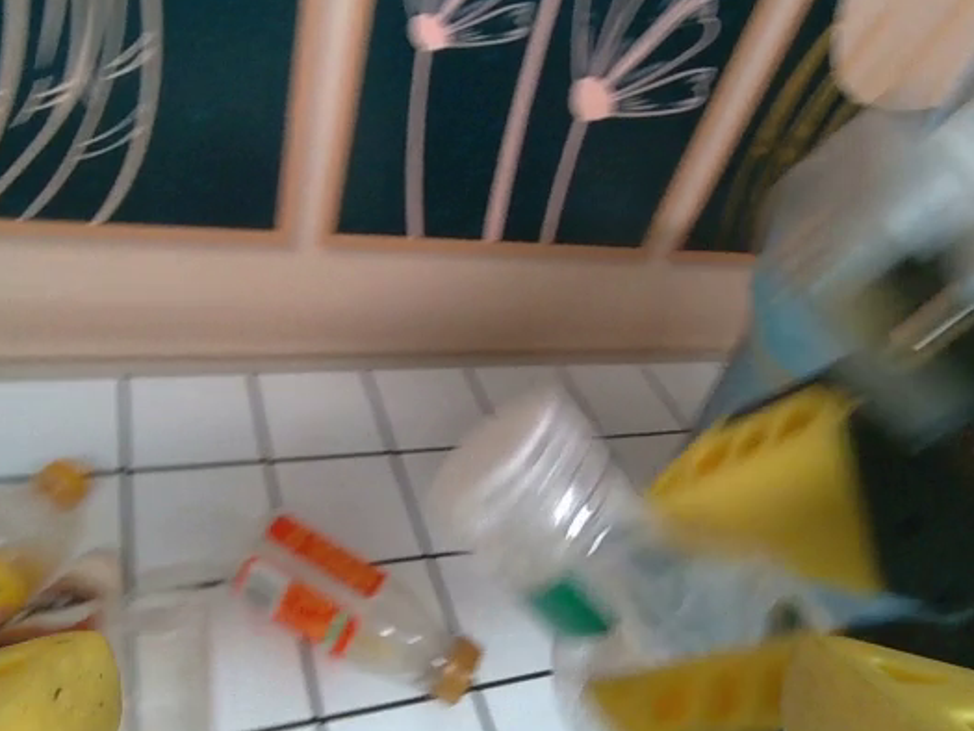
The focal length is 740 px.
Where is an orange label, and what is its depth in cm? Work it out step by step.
Pixel: (288, 533)
Edges: (273, 523), (380, 587)
Span in the image = sqrt((380 - 273)**2 + (587 - 523)**2) = 125 px
True span ~ 7.6 cm
Depth = focal length * true span / span in the image = 740 * 7.6 / 125 = 45.0 cm
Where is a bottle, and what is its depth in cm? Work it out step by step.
Pixel: (321, 592)
Edges: (251, 551), (470, 680)
Span in the image = sqrt((470 - 251)**2 + (680 - 551)**2) = 254 px
True span ~ 14.9 cm
Depth = focal length * true span / span in the image = 740 * 14.9 / 254 = 43.4 cm
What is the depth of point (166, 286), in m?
0.584
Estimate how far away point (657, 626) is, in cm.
16.5
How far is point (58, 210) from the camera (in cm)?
51.5
